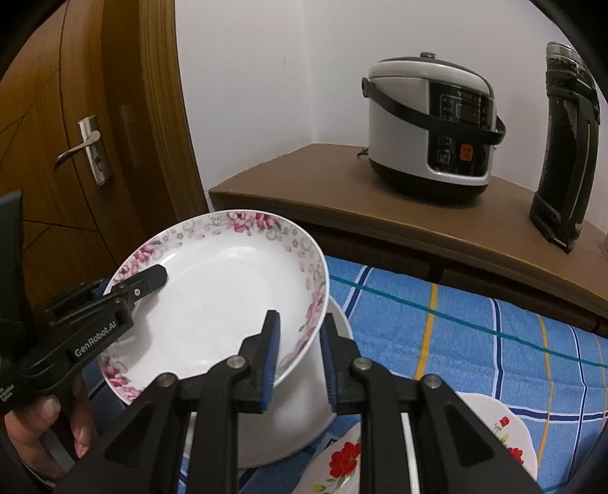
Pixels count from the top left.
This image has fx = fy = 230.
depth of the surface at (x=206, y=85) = 28.5 cm.
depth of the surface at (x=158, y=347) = 13.2 cm.
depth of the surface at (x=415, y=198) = 29.0 cm.
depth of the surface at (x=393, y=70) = 20.1 cm.
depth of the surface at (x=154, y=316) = 14.8 cm.
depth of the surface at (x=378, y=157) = 30.0 cm.
